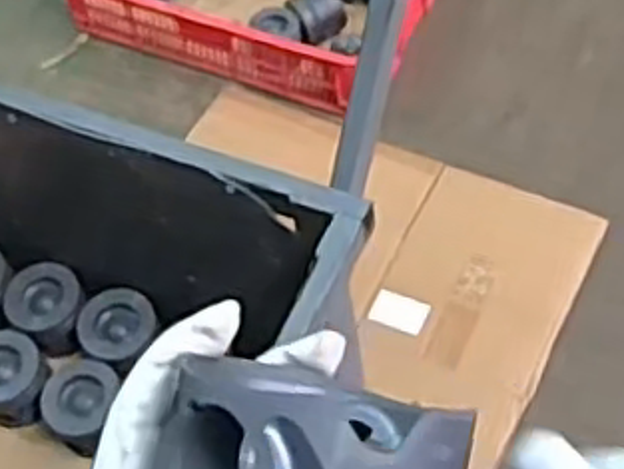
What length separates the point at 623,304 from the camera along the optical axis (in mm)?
1619

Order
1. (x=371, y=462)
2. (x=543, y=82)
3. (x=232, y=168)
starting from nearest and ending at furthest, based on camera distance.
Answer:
(x=371, y=462) < (x=232, y=168) < (x=543, y=82)

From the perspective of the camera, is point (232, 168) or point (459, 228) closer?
point (232, 168)

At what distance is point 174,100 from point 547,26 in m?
0.640

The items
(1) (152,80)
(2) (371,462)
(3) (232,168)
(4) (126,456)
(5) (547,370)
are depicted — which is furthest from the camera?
(1) (152,80)

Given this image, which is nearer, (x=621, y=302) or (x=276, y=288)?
(x=276, y=288)

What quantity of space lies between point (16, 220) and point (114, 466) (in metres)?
1.020

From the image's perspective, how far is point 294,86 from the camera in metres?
1.886

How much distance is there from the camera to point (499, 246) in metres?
1.670

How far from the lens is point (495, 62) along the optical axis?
6.028 ft

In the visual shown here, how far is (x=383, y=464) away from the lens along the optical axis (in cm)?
30.0

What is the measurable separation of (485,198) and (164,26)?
0.627 m

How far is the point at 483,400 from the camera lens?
1537mm

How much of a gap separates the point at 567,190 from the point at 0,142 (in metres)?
0.882

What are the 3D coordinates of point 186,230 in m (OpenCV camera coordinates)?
(-0.134, -0.004, 1.229)

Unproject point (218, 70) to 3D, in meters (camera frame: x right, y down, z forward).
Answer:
(-0.157, -0.274, 1.919)

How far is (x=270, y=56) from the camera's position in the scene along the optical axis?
188.7 centimetres

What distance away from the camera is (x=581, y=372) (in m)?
1.568

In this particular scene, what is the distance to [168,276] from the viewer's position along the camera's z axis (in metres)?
1.250

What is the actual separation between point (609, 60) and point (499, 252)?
1.338 ft

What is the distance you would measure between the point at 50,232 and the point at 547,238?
725 mm

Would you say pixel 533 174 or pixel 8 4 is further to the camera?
pixel 8 4

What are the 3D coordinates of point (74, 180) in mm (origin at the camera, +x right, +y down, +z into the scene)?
(-267, -61, 1295)
